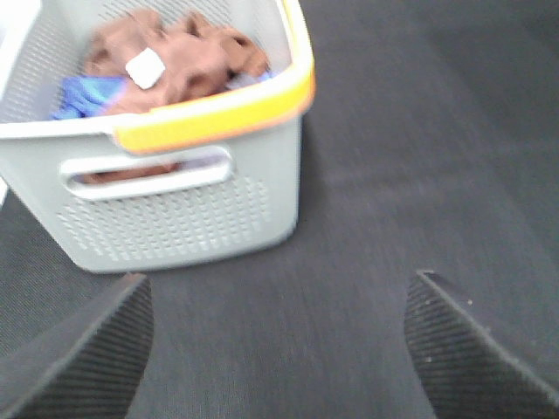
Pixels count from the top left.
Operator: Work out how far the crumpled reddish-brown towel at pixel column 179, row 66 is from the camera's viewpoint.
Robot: 0.495 metres
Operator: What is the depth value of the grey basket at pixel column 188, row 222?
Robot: 0.376 metres
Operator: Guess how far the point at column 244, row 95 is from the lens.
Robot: 0.290 metres
